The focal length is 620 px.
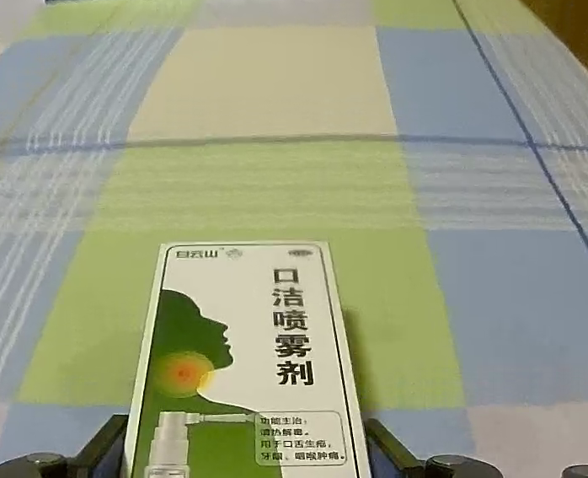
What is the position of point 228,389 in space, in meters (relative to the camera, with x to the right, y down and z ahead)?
(-0.014, 0.032, 0.132)

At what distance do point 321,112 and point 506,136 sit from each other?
0.103 metres

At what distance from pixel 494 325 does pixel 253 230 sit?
10.5cm

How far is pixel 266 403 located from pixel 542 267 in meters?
0.159

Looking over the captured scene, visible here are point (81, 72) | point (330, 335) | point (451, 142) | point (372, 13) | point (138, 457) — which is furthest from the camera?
point (372, 13)

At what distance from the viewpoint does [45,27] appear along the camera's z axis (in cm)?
47.9

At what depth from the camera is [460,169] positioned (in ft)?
0.985

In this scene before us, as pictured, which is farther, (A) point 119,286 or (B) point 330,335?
(A) point 119,286

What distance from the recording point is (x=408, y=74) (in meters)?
0.388

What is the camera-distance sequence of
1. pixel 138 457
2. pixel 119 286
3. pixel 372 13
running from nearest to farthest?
1. pixel 138 457
2. pixel 119 286
3. pixel 372 13

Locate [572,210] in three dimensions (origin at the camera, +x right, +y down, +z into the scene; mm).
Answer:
(132, -15, 277)

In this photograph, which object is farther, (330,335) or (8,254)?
(8,254)

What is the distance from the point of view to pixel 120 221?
0.876 feet

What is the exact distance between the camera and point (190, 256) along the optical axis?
173 mm

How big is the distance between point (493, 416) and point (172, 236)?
0.480ft

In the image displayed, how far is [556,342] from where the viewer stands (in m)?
0.210

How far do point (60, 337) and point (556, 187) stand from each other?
23.6cm

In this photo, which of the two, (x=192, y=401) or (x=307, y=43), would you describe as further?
(x=307, y=43)

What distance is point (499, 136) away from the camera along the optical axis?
32.8 cm

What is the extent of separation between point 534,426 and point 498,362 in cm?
2.8

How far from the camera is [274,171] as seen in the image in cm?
29.8

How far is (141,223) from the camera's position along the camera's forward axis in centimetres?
26.5

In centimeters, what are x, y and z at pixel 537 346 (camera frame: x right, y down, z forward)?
(8.7, 3.7, 20.9)
